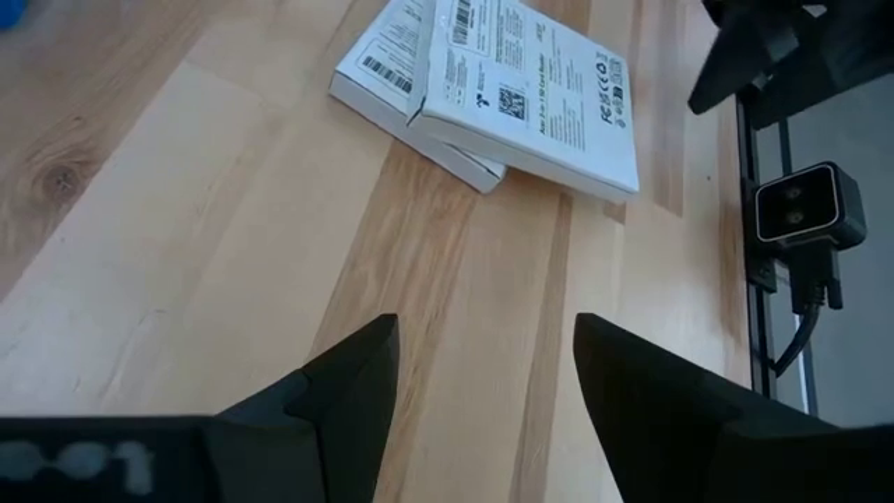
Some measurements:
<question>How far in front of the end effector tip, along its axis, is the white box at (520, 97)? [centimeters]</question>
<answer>11 centimeters</answer>
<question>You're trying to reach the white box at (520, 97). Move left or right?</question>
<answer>Right</answer>
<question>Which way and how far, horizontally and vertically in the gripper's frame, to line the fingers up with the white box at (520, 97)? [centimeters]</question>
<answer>Right by 2 centimeters and up by 5 centimeters</answer>
